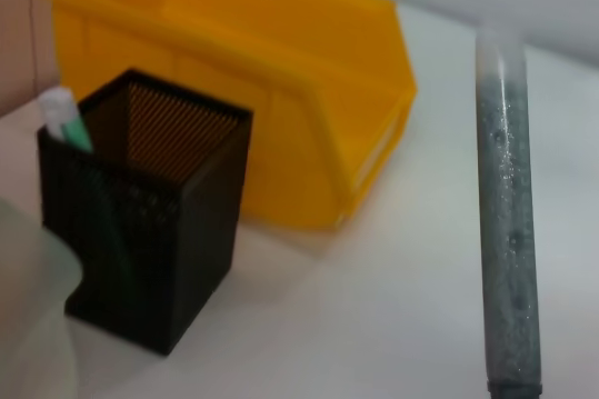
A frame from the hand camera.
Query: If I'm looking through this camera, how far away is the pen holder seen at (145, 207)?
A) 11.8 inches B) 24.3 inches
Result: A
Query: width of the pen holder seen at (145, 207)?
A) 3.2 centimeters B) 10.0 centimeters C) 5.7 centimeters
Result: B
